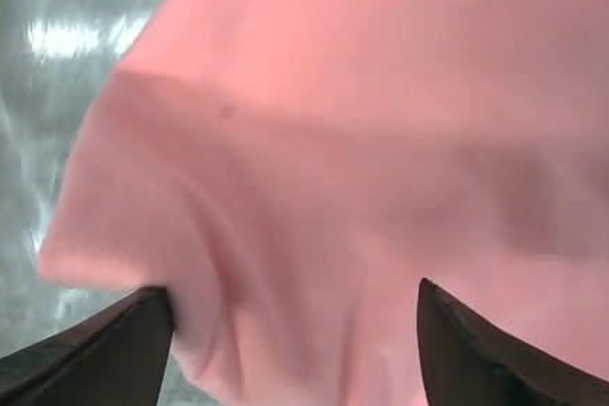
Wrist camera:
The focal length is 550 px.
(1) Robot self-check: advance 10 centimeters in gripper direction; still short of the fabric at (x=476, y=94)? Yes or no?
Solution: No.
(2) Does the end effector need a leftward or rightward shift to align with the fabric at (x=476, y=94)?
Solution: right
